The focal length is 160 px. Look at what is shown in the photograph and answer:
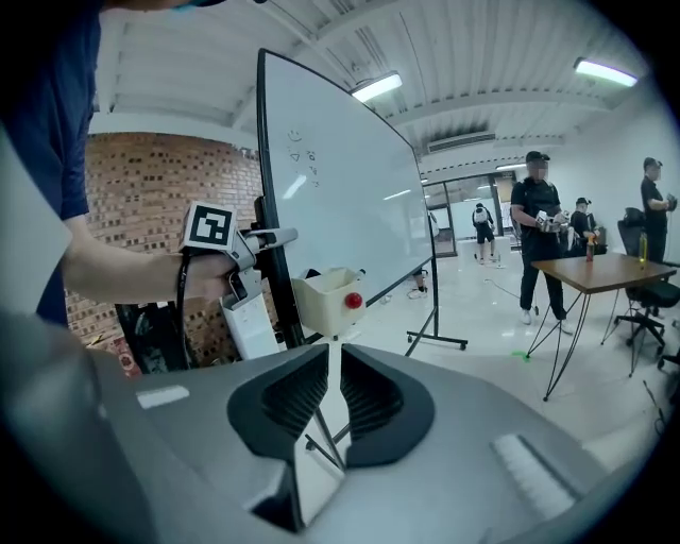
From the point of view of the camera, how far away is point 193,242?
162 mm

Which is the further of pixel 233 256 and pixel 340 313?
pixel 340 313

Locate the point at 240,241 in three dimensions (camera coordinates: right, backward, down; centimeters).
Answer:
(-15.0, -21.8, -4.3)

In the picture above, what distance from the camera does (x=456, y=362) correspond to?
94.3 centimetres

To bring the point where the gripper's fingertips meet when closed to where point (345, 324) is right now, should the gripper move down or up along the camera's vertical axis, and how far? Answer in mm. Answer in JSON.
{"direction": "down", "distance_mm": 49}

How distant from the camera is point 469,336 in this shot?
115.3 centimetres

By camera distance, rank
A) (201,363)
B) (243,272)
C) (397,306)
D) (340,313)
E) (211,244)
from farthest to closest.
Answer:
(397,306), (201,363), (340,313), (243,272), (211,244)

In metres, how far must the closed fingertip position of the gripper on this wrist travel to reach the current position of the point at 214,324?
1.527

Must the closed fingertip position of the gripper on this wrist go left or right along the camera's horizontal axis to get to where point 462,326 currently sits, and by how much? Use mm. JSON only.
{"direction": "right", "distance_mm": 1218}

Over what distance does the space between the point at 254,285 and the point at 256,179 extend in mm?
1818

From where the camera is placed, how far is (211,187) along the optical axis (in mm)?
1134

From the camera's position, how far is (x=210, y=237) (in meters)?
0.179

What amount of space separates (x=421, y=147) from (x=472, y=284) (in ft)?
8.867

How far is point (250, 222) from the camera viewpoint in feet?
4.828

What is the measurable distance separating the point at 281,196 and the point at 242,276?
0.168 meters

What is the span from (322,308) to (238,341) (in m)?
1.221

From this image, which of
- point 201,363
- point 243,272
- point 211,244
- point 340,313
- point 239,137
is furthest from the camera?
point 239,137

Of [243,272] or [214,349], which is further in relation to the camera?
[214,349]

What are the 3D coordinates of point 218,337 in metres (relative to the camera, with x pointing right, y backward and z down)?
(-1.054, -1.134, 0.585)

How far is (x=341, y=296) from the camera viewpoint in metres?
0.278

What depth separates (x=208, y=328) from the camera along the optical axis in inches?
42.42

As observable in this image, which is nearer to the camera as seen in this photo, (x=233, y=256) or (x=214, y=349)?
(x=233, y=256)

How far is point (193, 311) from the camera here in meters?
0.992

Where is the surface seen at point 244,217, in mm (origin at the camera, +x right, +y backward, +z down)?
(-949, -1423, -527)

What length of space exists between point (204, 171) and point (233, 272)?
1.615 metres

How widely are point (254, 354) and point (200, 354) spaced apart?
0.495 meters

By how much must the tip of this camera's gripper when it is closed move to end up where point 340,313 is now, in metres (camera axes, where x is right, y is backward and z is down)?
(0.008, -0.171, 0.025)
